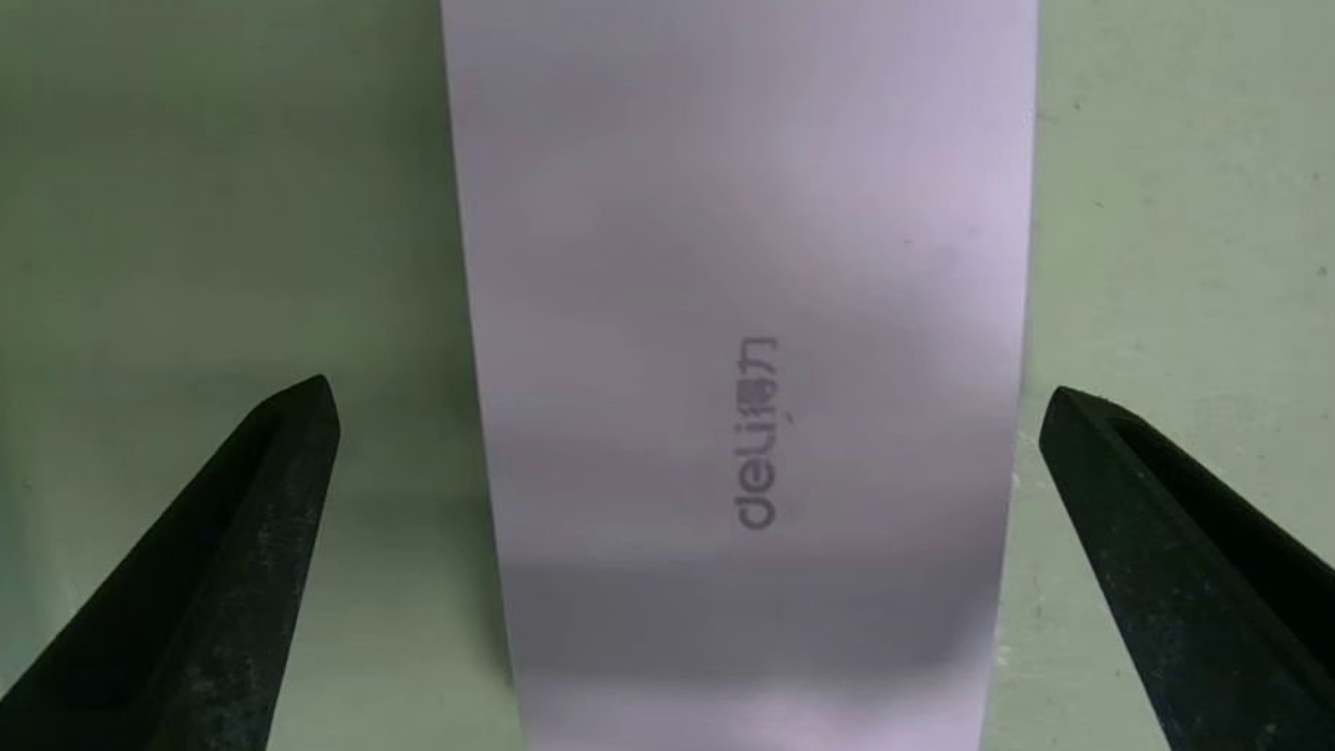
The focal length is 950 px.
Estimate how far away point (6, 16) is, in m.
0.12
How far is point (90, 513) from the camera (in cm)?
14.1
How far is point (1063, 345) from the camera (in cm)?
13.5
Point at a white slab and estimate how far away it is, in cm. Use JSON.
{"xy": [732, 354], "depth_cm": 10.2}
